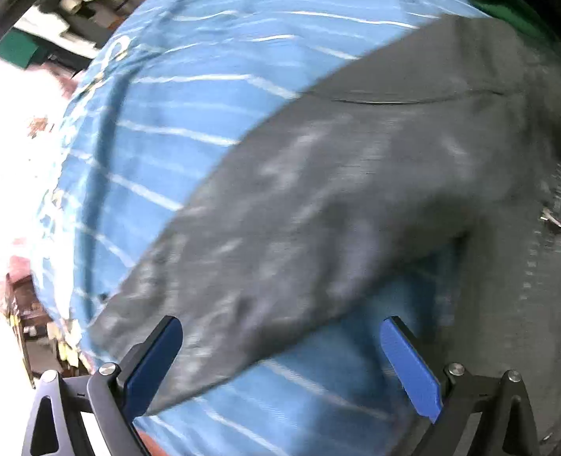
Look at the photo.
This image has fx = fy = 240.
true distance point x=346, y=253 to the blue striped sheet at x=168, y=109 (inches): 9.5
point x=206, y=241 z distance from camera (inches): 7.3
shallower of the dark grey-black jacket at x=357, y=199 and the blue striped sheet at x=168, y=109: dark grey-black jacket
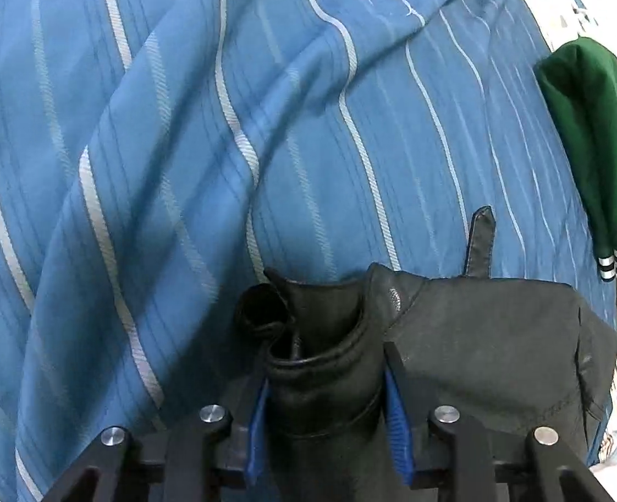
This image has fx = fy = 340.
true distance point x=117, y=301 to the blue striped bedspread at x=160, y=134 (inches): 2.4
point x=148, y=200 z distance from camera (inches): 4.4
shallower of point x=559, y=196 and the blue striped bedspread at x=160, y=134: blue striped bedspread at x=160, y=134
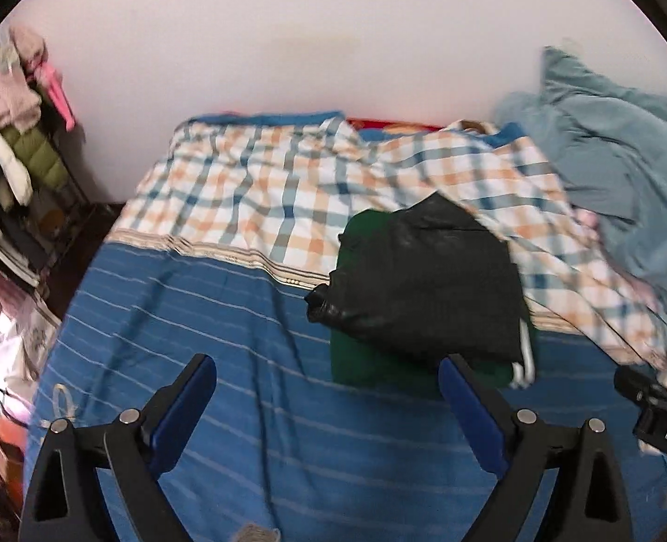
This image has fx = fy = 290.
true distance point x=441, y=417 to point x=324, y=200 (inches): 17.7
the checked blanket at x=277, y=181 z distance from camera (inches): 23.8
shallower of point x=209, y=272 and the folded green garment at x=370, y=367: folded green garment at x=370, y=367
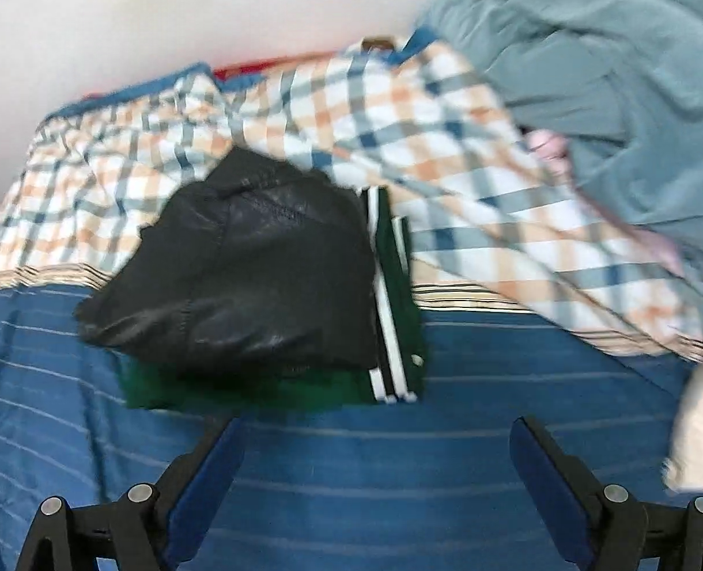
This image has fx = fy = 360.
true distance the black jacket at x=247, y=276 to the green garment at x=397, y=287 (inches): 5.4
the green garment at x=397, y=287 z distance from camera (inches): 12.9
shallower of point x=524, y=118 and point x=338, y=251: point x=338, y=251
